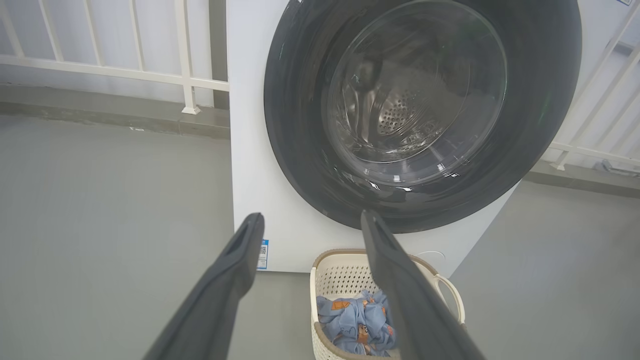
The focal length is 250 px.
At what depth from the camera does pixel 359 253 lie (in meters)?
0.557

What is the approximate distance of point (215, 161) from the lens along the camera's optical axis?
989mm

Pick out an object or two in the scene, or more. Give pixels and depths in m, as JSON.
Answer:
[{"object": "white railing", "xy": [125, 69], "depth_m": 1.031}, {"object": "door", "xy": [425, 110], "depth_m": 0.459}]

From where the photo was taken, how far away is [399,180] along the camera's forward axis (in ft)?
1.635

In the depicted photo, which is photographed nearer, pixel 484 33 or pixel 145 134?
pixel 484 33

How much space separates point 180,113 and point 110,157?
34.6cm

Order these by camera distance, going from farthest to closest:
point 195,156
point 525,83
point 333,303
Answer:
point 195,156 > point 333,303 > point 525,83

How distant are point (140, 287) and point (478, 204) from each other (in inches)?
28.36

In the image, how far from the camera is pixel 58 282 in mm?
491

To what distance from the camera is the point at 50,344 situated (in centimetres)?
39.8

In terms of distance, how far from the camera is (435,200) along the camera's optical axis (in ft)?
1.576

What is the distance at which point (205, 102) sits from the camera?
1.157 meters

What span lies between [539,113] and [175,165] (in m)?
1.051

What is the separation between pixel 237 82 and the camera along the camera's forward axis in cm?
36.3

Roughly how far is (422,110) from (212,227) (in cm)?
61.1

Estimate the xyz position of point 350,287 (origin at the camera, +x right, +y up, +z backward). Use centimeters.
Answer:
(7.5, -26.8, -59.0)

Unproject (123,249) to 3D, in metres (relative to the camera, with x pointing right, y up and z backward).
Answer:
(-0.479, -0.180, -0.590)

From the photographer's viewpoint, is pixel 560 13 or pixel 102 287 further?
pixel 102 287
